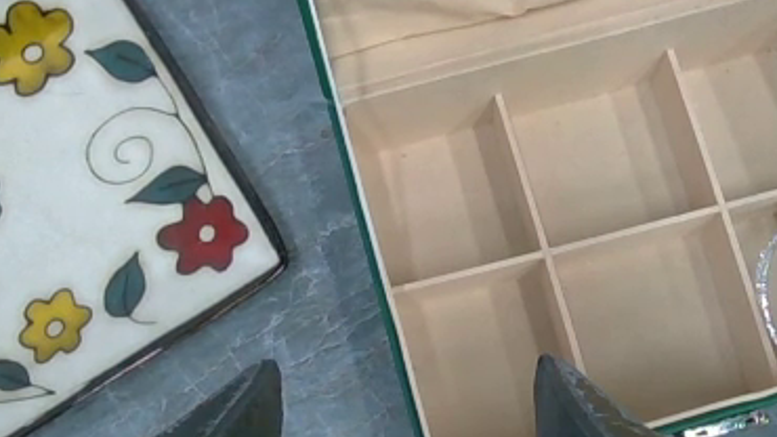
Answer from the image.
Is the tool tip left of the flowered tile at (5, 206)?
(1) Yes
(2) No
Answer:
(2) No
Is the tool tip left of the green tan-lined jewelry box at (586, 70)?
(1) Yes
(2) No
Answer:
(1) Yes
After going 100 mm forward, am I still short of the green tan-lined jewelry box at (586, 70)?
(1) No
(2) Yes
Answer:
(2) Yes
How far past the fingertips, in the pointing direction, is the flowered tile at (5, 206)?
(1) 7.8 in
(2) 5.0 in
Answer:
(1) 7.8 in
